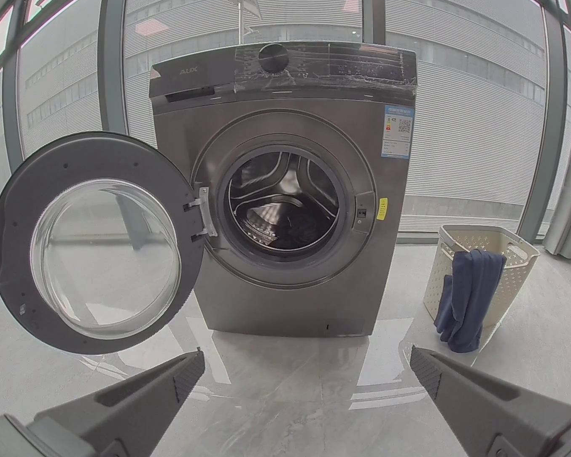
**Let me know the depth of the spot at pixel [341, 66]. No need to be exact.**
Approximately 36 centimetres.

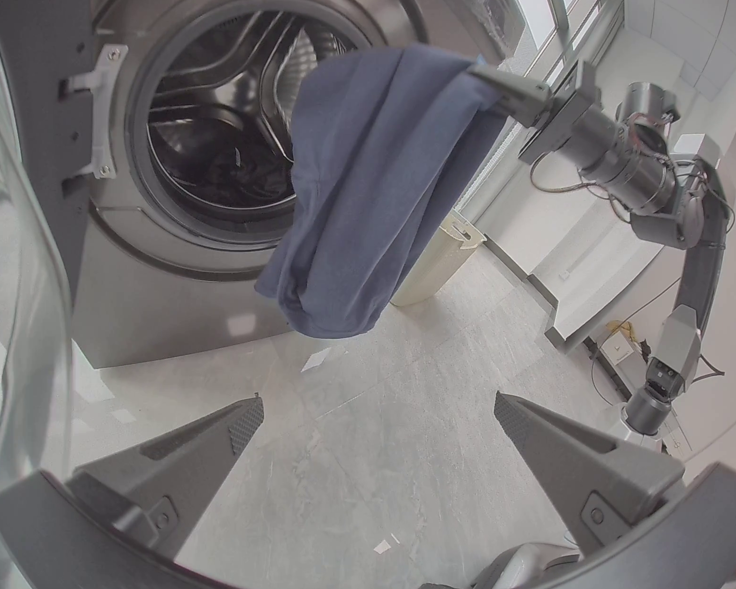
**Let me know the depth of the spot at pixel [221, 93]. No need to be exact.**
Approximately 34 centimetres.

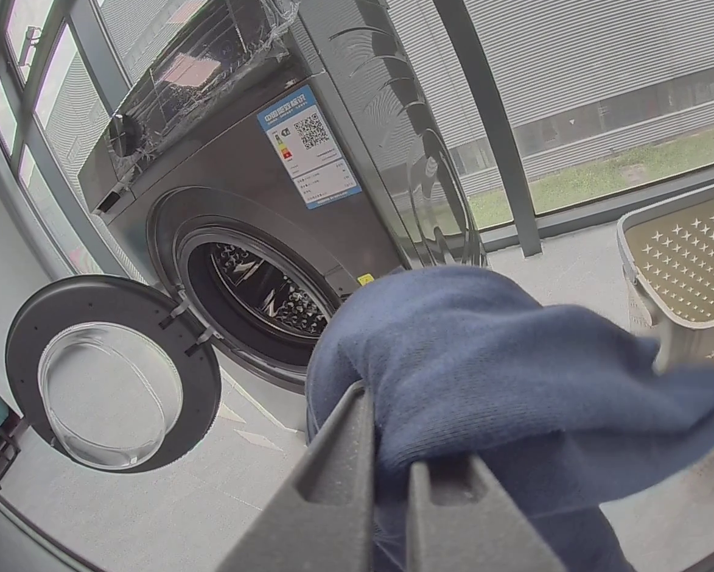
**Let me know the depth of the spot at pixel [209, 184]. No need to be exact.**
Approximately 35 centimetres.

